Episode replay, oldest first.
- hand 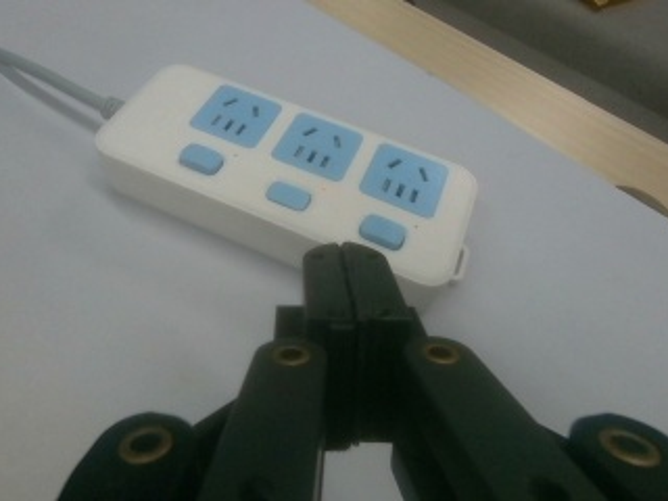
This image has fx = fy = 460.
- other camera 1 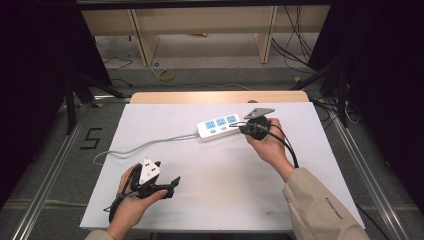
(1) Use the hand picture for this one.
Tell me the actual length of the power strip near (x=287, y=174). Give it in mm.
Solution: 168 mm.
